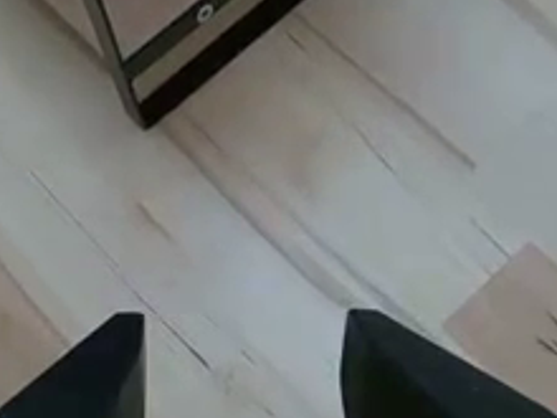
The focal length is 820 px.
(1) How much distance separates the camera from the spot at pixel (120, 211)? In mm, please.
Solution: Roughly 304 mm
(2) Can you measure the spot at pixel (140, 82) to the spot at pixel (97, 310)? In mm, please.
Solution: Roughly 83 mm
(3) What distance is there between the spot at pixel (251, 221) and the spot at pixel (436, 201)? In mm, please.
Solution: Roughly 66 mm
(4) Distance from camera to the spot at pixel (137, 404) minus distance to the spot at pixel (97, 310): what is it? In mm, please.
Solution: Roughly -195 mm
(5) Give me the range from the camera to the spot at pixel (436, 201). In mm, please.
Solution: Roughly 303 mm
